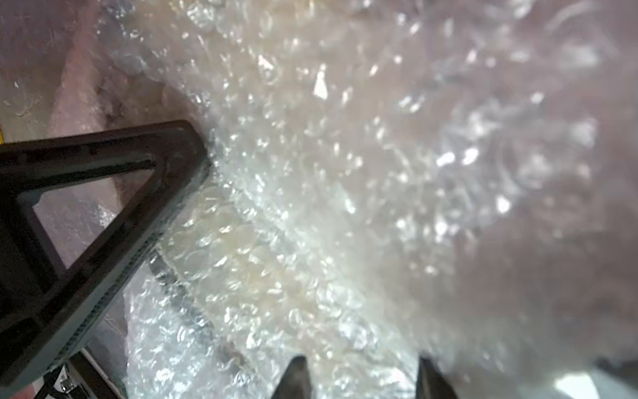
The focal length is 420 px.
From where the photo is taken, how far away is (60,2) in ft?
0.709

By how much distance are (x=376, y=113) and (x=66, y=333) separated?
0.363 feet

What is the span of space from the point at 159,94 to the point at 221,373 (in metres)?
0.111

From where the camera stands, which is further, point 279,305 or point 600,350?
point 279,305

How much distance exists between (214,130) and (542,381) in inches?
4.47

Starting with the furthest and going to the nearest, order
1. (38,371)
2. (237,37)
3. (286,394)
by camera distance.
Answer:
(38,371) → (237,37) → (286,394)

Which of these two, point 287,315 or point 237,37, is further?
point 287,315

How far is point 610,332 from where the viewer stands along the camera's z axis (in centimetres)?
8.7

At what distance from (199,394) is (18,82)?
0.241 metres

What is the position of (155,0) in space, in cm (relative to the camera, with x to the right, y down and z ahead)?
(-5.2, -5.9, 13.2)

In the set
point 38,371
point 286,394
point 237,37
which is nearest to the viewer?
point 286,394

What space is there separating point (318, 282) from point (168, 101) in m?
0.079

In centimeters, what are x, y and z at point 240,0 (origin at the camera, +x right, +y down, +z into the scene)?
(-2.0, -4.8, 10.4)

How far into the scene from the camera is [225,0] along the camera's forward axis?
10.8 centimetres

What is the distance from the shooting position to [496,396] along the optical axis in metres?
0.112

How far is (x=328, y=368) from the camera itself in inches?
5.90

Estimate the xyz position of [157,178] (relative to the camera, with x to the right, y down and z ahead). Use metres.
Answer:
(-0.050, -0.007, 0.138)

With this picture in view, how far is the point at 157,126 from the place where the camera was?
140 mm

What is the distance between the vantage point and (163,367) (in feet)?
0.706

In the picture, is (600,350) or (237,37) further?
(237,37)

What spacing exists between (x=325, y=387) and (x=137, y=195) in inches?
3.45

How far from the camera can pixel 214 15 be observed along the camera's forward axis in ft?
0.372

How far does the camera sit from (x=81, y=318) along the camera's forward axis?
139 millimetres
